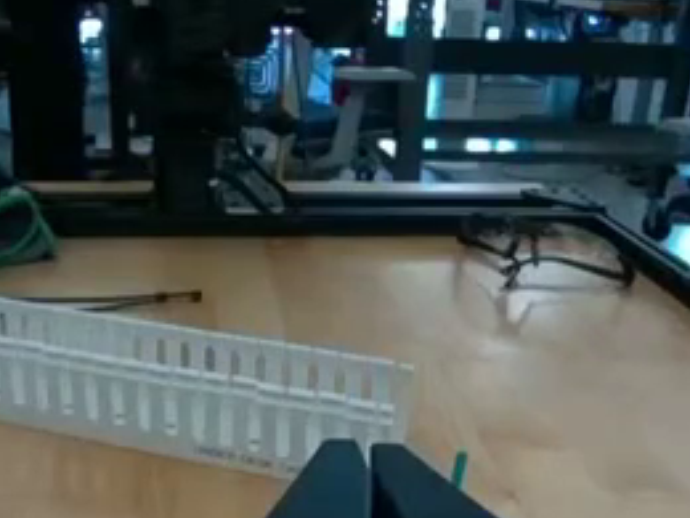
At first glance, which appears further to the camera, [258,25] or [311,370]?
[258,25]

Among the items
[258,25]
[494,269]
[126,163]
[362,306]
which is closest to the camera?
[258,25]

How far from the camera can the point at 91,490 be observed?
38.0 centimetres

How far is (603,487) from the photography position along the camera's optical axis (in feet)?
1.39

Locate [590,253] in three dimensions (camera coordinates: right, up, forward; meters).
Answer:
(0.205, 0.003, 0.753)

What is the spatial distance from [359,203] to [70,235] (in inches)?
10.69

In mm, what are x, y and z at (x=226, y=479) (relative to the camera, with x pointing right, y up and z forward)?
(-56, -104, 399)

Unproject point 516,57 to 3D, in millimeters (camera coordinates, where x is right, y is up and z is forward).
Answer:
(519, 616, 2792)

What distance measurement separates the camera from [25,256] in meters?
0.64

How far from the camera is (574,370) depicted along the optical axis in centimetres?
54.2

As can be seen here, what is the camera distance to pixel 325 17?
58.2 cm

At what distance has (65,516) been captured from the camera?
360mm

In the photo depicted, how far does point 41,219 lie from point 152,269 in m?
0.10

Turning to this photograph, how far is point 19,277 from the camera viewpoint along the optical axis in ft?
1.99

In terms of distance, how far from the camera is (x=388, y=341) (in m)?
0.55

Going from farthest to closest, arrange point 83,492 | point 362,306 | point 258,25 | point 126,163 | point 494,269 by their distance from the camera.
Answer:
point 126,163 > point 494,269 > point 362,306 > point 258,25 > point 83,492

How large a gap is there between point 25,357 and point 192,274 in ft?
0.74

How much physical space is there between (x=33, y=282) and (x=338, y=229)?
27.4 cm

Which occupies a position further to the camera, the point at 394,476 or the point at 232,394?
the point at 232,394

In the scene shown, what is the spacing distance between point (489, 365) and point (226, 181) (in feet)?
1.07

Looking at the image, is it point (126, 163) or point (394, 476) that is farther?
point (126, 163)

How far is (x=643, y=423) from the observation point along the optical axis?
48.5cm

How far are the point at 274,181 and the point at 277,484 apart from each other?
41.0cm
